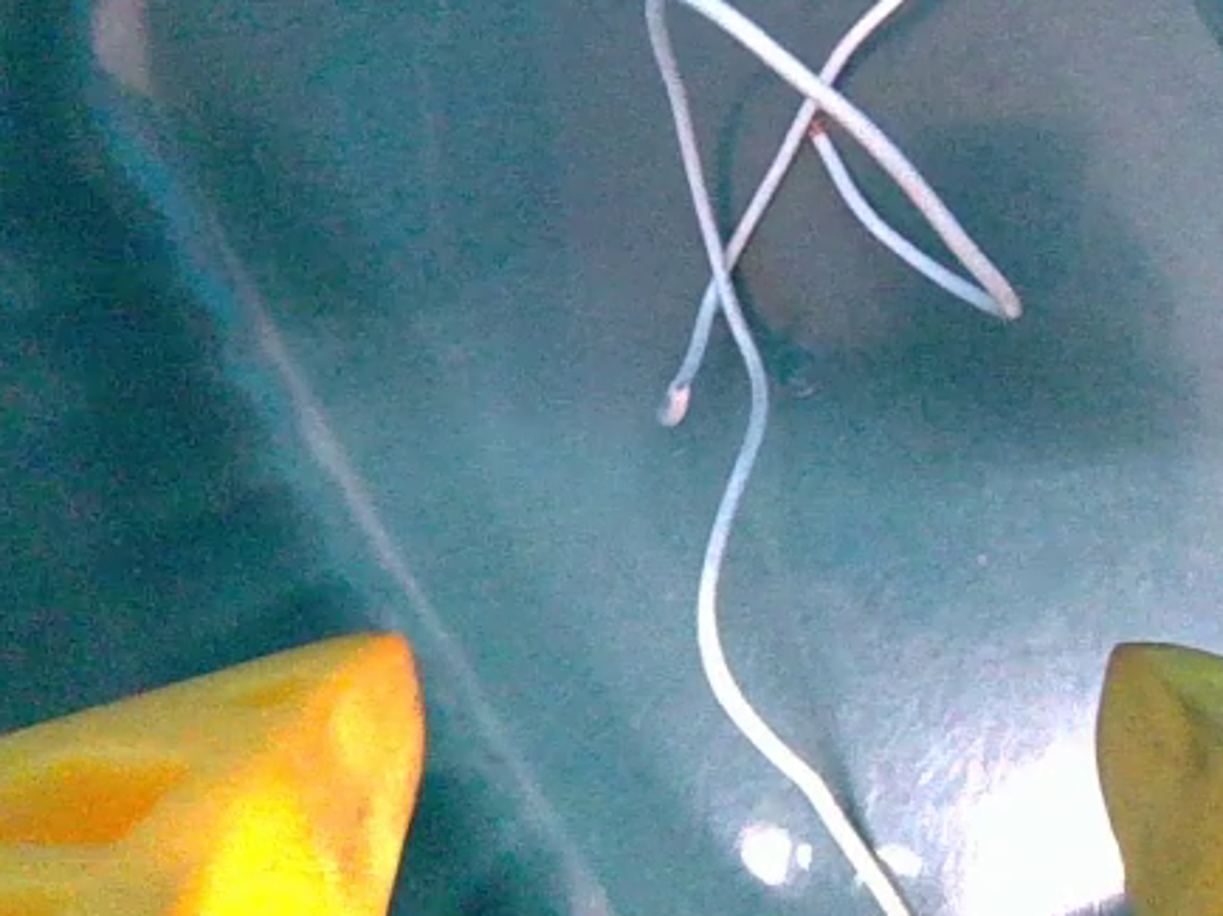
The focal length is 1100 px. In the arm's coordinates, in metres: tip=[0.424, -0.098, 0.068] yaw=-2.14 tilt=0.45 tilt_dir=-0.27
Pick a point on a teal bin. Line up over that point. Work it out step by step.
Teal bin: pixel (274, 263)
Spot straight below the gripper: (812, 551)
Error right in the picture ≈ -0.074 m
Error up in the picture ≈ 0.037 m
Picture right, in the arm's axes = (cos(yaw), sin(yaw)) = (cos(-2.14), sin(-2.14)) = (-0.539, -0.842)
Picture up, in the arm's axes = (-sin(yaw), cos(yaw)) = (0.842, -0.539)
Move = error right × picture right + error up × picture up = -0.074 × (-0.539, -0.842) + 0.037 × (0.842, -0.539) = (0.071, 0.042) m
New position = tip + move = (0.424, -0.098) + (0.071, 0.042) = (0.495, -0.056) m
Distance to move = √(0.071² + 0.042²) = 0.082 m
Lined up already (within 0.02 m)? 0.082 ≥ 0.02, so no
